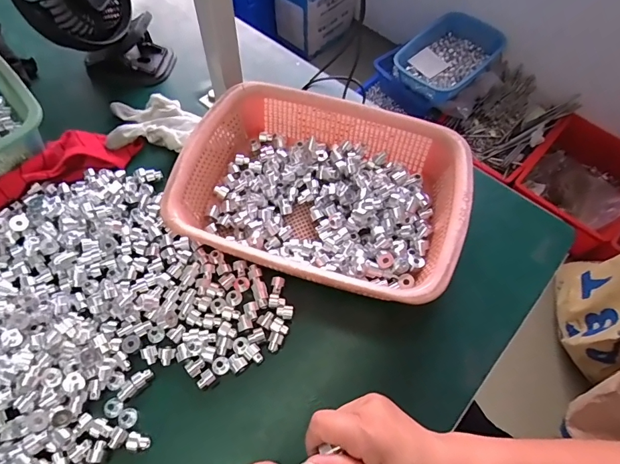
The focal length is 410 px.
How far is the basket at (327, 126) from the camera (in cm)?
45.5
